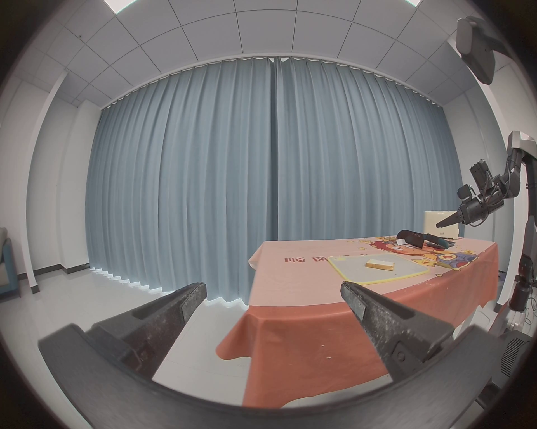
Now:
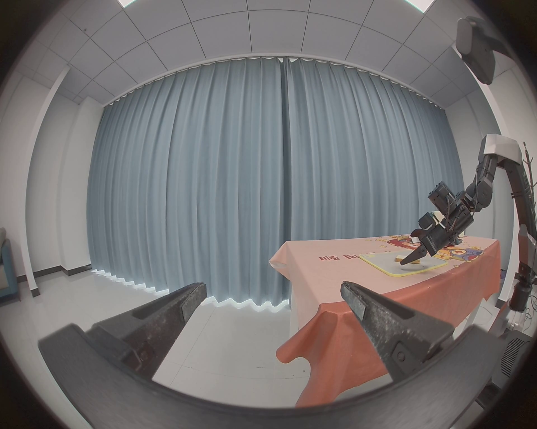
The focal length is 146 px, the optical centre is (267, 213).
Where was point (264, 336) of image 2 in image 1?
hidden
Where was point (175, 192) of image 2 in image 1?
[167, 193]
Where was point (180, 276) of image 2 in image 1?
[172, 274]
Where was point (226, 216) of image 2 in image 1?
[215, 216]
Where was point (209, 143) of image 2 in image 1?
[199, 145]
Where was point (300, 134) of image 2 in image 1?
[289, 134]
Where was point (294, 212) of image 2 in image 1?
[281, 212]
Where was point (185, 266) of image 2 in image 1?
[177, 265]
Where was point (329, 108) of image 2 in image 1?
[319, 107]
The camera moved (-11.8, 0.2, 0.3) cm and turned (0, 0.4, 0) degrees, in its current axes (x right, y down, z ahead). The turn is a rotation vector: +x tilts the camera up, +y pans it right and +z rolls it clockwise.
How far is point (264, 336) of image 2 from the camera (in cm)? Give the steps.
Match in image 1: hidden, so can't triangulate
Estimated depth ~ 88.8 cm
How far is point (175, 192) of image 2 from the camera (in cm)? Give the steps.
Match in image 1: (167, 193)
Lens distortion: too large to triangulate
Estimated depth ~ 129.2 cm
